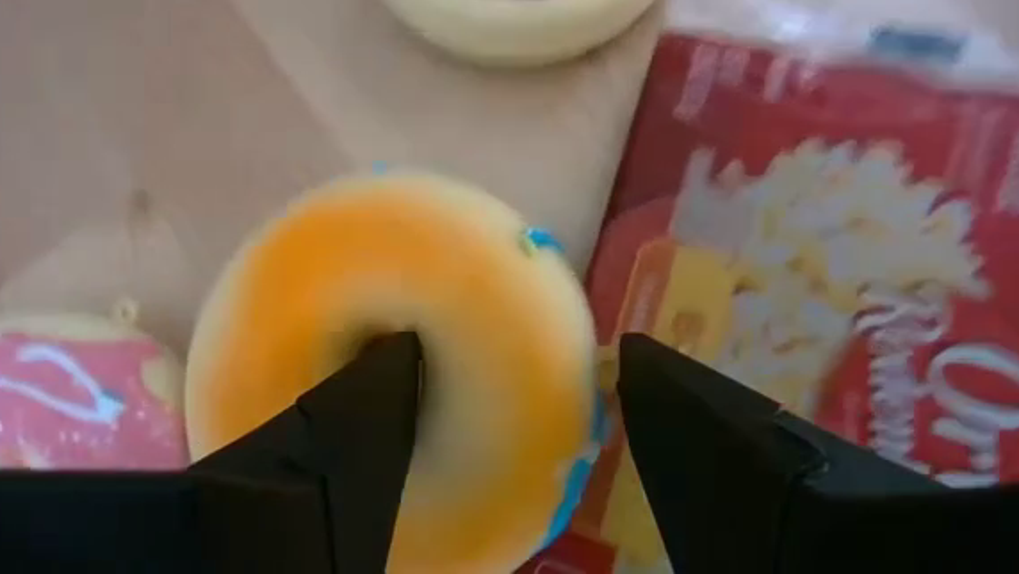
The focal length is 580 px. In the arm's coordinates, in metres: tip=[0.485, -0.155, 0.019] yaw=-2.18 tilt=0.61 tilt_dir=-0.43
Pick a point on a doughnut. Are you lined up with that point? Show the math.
Doughnut: pixel (396, 252)
Where the gripper would land if it went straight down: (516, 359)
Offset right in the image: about -0.022 m
Offset up in the image: about 0.019 m
Image right, in the arm's axes = (cos(yaw), sin(yaw)) = (cos(-2.18), sin(-2.18)) = (-0.572, -0.820)
Image up, in the arm's axes = (-sin(yaw), cos(yaw)) = (0.820, -0.572)
Move = offset right * image right + offset up * image up = -0.022 * (-0.572, -0.820) + 0.019 * (0.820, -0.572) = (0.028, 0.007) m
Target = tip + move = (0.485, -0.155) + (0.028, 0.007) = (0.513, -0.148) m
Distance to move = sqrt(0.028^2 + 0.007^2) = 0.029 m
Lined up (within 0.02 m)? 0.029 >= 0.02, so no
